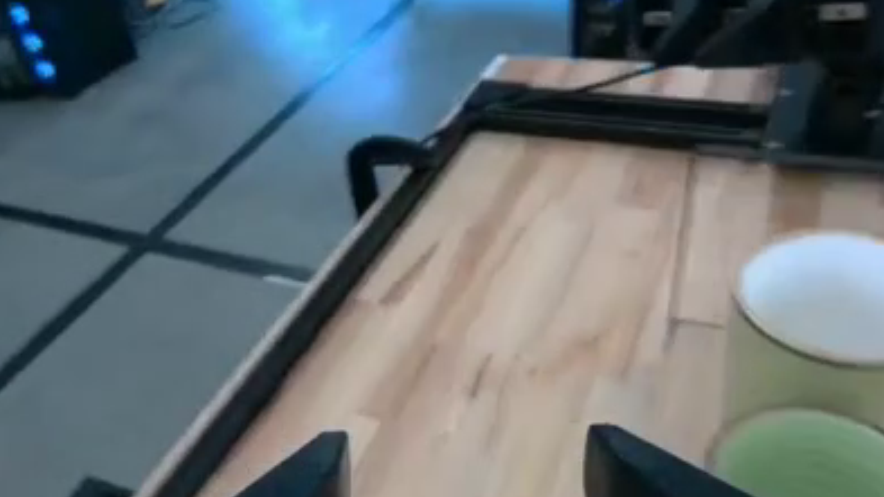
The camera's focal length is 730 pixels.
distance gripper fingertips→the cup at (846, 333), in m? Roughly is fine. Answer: 0.30 m
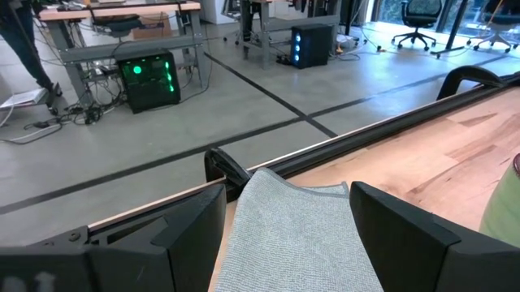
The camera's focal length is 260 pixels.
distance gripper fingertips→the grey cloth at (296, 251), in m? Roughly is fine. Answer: 0.14 m
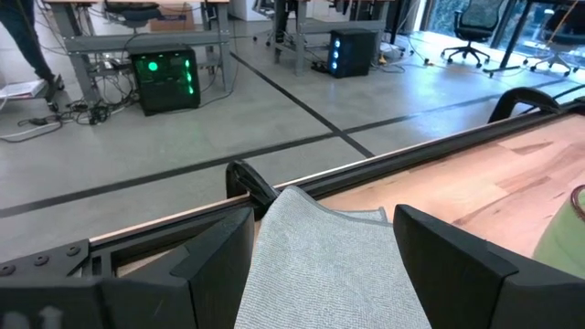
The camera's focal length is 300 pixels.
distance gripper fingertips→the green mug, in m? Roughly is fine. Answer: 0.19 m
